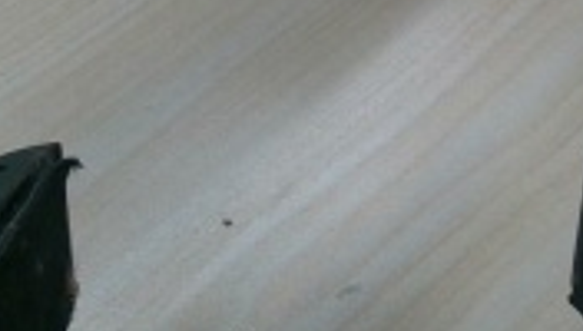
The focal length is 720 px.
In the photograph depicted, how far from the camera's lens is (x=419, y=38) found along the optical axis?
0.156 m

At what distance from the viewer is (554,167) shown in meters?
0.142

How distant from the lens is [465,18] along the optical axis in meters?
0.159

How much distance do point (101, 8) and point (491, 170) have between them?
0.091 metres

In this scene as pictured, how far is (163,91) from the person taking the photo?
0.148m

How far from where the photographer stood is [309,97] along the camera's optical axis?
14.9cm

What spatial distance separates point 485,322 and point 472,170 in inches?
1.18

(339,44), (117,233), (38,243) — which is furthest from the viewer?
(339,44)

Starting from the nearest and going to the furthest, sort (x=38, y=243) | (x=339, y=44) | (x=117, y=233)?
(x=38, y=243), (x=117, y=233), (x=339, y=44)

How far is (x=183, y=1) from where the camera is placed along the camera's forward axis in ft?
0.525

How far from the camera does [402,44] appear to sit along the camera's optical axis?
0.156 m

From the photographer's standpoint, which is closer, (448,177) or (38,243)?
(38,243)

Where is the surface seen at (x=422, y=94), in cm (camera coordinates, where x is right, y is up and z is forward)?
(2.7, 1.5, 15.0)

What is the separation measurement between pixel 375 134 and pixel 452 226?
2.4 cm

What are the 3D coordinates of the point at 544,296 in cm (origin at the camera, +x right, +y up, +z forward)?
(4.5, -2.3, 13.0)

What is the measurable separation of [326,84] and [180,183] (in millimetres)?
37

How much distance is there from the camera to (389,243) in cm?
13.4

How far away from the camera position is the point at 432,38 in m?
0.156

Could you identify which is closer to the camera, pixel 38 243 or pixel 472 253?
pixel 38 243

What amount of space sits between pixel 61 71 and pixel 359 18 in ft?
0.216

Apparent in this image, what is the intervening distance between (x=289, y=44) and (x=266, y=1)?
13mm

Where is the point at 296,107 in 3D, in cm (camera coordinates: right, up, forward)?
(0.1, 1.2, 14.7)
